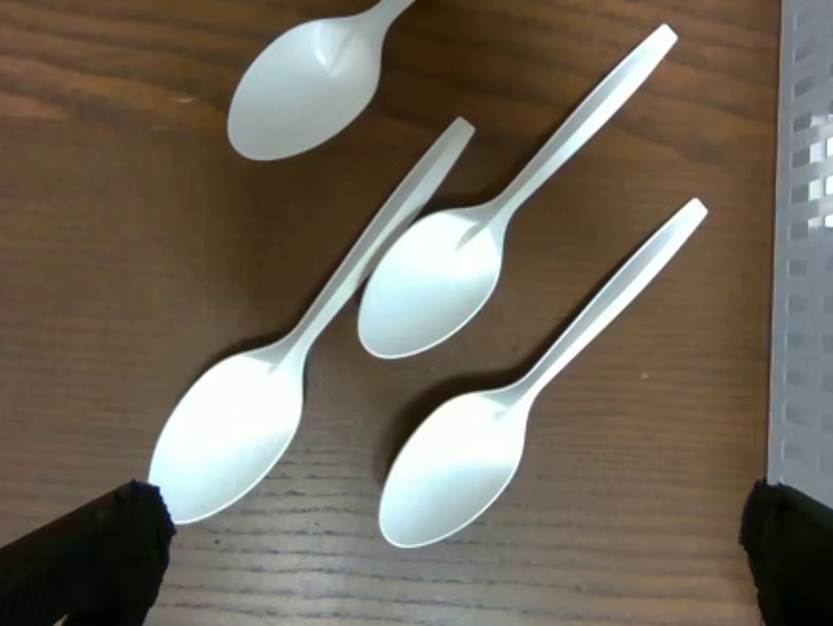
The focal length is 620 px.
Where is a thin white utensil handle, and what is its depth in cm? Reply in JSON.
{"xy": [626, 285], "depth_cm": 23.2}
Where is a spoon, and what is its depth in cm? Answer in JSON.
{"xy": [431, 287], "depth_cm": 21.1}
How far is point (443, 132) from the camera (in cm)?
22.4
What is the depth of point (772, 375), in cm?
24.0
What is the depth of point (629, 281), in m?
0.233
